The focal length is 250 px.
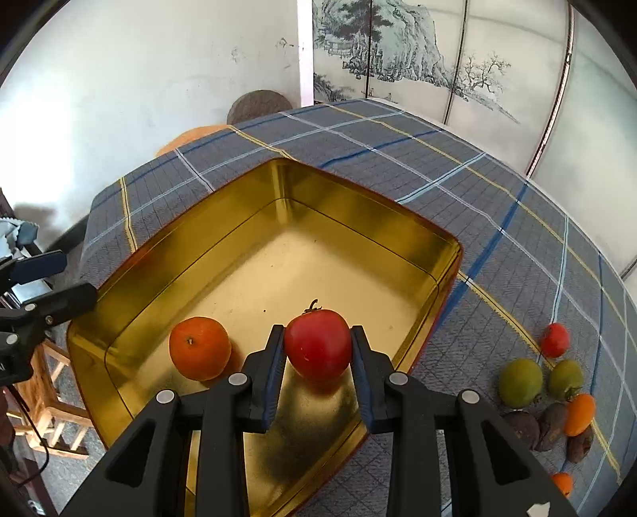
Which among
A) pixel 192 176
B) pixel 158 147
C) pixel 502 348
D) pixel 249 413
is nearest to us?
pixel 249 413

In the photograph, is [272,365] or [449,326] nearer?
[272,365]

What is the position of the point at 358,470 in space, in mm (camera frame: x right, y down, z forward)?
(24, 116, 105)

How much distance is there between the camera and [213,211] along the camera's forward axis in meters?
0.18

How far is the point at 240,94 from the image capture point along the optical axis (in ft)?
3.93

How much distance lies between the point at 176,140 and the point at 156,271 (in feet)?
2.93

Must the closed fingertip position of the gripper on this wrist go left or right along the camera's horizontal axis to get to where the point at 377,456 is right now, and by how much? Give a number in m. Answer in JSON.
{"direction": "right", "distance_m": 0.035}

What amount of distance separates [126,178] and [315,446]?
1.488 ft

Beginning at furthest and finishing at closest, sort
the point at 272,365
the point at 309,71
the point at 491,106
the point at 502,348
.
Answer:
the point at 309,71, the point at 491,106, the point at 502,348, the point at 272,365

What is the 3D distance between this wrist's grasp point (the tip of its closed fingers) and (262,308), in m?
0.06

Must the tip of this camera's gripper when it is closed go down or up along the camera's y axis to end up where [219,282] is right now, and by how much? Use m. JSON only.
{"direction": "up", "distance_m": 0.027}

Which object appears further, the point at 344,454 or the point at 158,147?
the point at 158,147

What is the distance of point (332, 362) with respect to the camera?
0.325 feet

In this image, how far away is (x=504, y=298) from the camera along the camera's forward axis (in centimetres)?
17.0

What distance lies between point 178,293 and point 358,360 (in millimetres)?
153

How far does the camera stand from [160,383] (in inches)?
5.18

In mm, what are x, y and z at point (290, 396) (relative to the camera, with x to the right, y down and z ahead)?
(-16, 77, 133)

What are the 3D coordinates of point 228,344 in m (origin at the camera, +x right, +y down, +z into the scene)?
(-0.053, 0.045, 0.136)

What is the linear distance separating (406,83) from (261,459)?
4.341ft

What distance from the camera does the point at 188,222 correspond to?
0.548 ft

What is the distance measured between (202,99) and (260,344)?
156.7 centimetres

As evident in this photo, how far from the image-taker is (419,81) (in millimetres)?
794

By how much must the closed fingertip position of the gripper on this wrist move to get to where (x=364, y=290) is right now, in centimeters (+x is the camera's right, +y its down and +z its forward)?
(3.4, -2.2, 4.8)

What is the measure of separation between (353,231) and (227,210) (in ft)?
0.36

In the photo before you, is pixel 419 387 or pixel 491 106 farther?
pixel 491 106

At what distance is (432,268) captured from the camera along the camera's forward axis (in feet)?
0.56

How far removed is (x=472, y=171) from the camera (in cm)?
29.8
